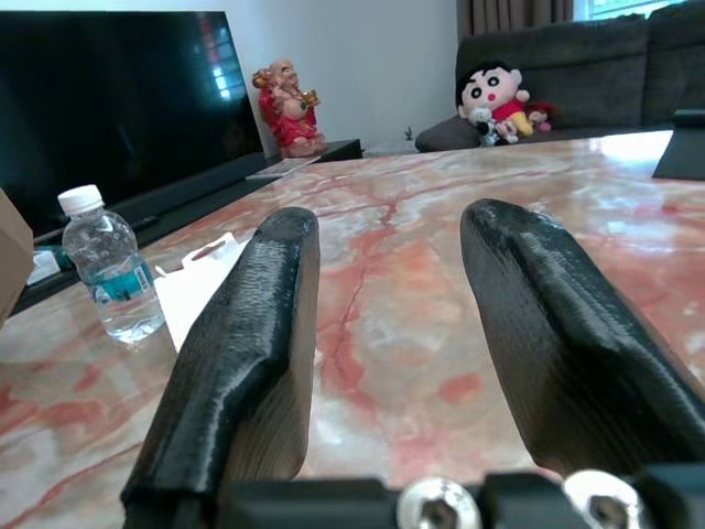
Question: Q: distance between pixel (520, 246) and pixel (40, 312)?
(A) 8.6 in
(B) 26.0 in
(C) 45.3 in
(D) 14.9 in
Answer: (B) 26.0 in

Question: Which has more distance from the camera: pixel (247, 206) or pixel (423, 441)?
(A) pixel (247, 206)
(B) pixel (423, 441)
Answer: (A) pixel (247, 206)

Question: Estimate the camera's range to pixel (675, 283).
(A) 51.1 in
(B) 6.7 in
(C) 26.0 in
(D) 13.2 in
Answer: (D) 13.2 in

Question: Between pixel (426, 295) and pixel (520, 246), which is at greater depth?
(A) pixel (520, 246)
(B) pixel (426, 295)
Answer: (B) pixel (426, 295)

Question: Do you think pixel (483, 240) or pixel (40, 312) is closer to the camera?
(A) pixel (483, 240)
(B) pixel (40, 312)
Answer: (A) pixel (483, 240)

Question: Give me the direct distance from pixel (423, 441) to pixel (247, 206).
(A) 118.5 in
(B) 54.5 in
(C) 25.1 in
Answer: (C) 25.1 in

